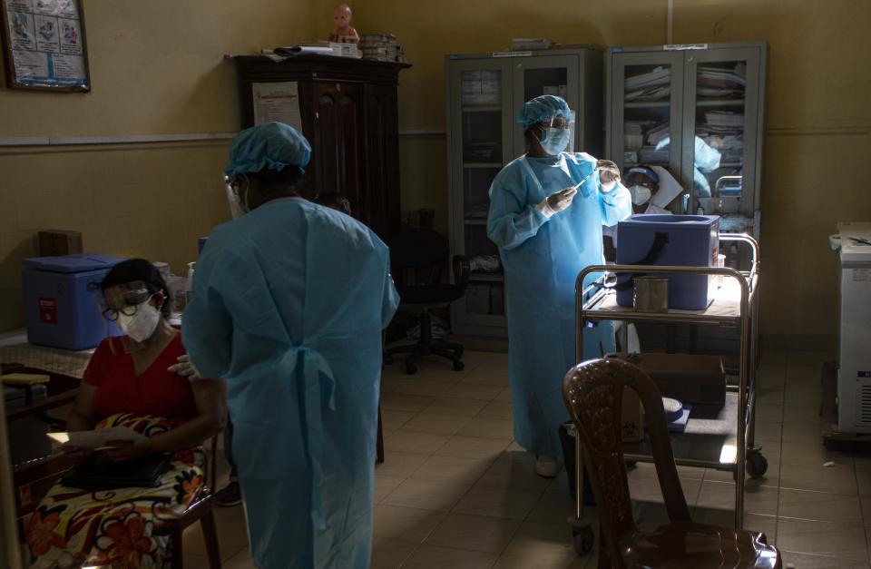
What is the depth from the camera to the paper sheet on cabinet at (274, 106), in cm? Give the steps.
Opposite edges: (252, 106), (300, 106)
Physical size parallel to the image plane ≈ 26.7 cm
Apparent size = 300 − 252 = 48 px
Focal length ≈ 870 px
Depth = focal length × physical size / apparent size = 870 × 26.7 / 48 = 483.9 cm
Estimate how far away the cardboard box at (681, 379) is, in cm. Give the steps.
Opposite edges: (637, 365), (724, 369)
Physical size parallel to the image plane ≈ 30.5 cm
Apparent size = √((724 − 637)² + (369 − 365)²) = 87 px
Depth = focal length × physical size / apparent size = 870 × 30.5 / 87 = 305.0 cm
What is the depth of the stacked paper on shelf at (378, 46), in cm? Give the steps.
Opposite edges: (358, 46), (403, 50)
Physical size parallel to the image plane ≈ 28.1 cm
Apparent size = √((403 − 358)² + (50 − 46)²) = 45 px
Depth = focal length × physical size / apparent size = 870 × 28.1 / 45 = 543.3 cm
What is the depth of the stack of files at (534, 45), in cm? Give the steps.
Opposite edges: (511, 44), (552, 44)
Physical size parallel to the image plane ≈ 24.7 cm
Apparent size = 552 − 511 = 41 px
Depth = focal length × physical size / apparent size = 870 × 24.7 / 41 = 524.1 cm
